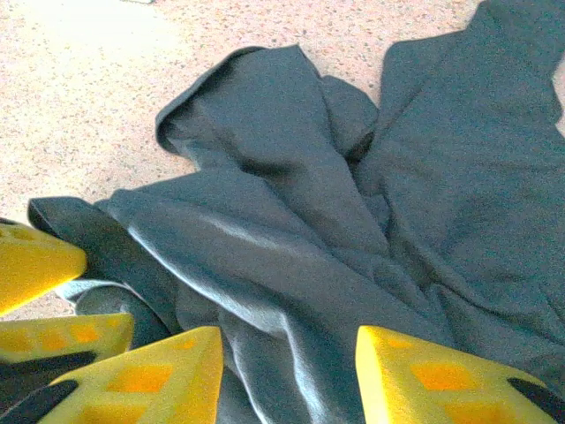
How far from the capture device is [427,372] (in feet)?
0.233

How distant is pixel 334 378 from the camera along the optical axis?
138 millimetres

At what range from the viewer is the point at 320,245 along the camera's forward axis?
163mm

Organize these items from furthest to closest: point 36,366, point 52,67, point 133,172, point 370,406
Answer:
point 52,67 → point 133,172 → point 36,366 → point 370,406

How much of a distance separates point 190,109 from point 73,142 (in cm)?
14.0

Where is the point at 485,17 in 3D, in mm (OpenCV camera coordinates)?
(135, -133, 229)

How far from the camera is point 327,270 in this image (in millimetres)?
151

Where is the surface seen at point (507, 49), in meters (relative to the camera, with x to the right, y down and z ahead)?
(0.142, -0.105, 0.217)

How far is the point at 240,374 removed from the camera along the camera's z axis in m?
0.155

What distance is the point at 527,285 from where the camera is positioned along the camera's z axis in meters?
0.179

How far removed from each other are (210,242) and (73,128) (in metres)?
0.265

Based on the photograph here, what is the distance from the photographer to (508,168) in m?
0.189

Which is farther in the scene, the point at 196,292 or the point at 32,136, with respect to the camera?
the point at 32,136

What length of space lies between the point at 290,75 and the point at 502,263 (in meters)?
0.177

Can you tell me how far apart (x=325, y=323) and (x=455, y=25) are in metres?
0.239

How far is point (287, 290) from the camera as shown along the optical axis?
0.156 metres

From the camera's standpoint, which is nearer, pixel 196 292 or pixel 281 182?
pixel 196 292
